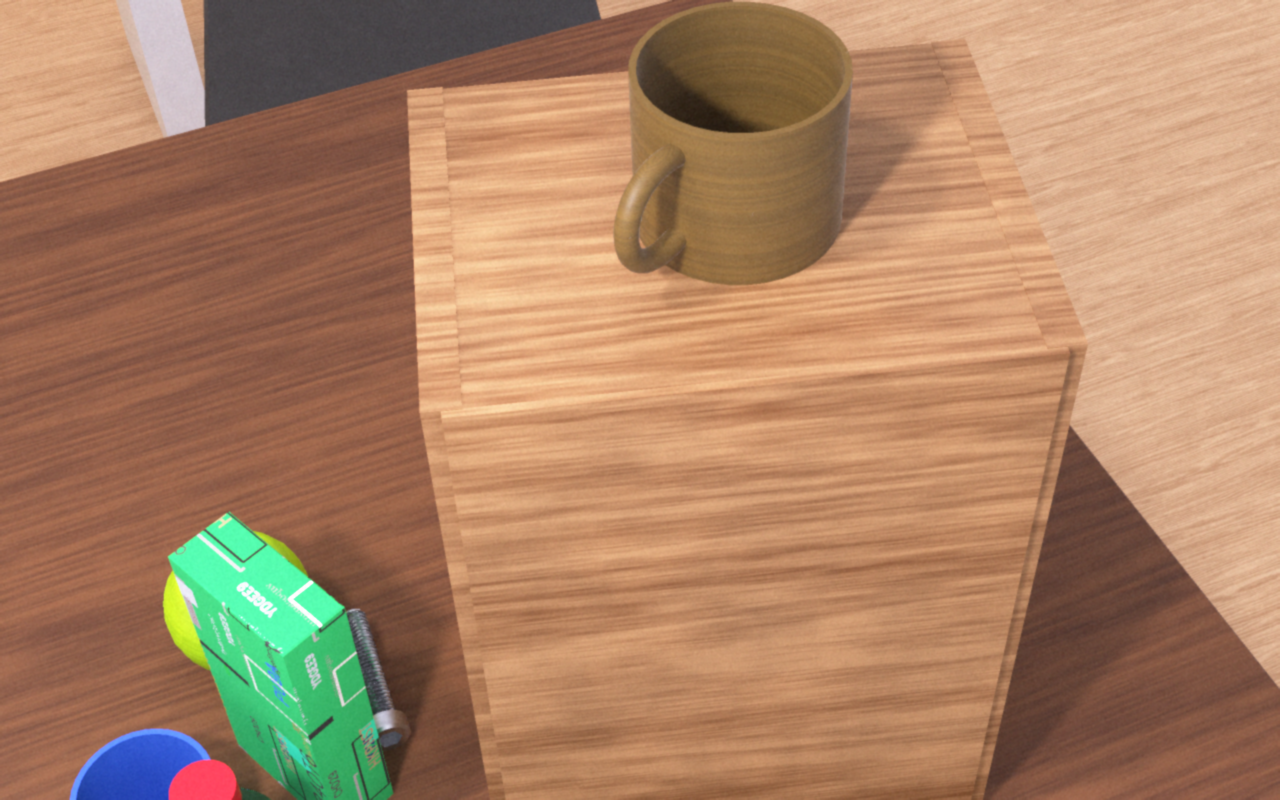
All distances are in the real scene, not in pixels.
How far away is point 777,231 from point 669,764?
12.15 inches

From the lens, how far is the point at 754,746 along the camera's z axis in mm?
865

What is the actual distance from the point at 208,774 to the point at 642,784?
0.714 ft

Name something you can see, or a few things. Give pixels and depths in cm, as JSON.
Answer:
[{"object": "bolt", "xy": [377, 685], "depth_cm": 99.1}]

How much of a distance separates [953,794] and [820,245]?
357mm

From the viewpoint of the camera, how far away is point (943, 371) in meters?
0.676

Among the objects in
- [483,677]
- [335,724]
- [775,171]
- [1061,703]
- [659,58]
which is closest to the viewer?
[775,171]

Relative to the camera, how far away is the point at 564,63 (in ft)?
4.623

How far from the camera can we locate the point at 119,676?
102.2 cm

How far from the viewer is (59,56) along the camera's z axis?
105.95 inches

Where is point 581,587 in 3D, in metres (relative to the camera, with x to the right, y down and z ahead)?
(-0.025, 0.081, 0.752)

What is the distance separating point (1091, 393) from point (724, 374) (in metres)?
1.575

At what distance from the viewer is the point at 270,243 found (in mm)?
1273

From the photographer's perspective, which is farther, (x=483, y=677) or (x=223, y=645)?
(x=223, y=645)

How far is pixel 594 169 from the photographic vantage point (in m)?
0.759

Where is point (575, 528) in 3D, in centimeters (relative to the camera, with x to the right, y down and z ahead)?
(-2.7, 5.3, 72.1)

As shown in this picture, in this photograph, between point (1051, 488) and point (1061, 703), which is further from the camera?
point (1061, 703)

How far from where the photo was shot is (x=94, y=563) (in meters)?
1.079
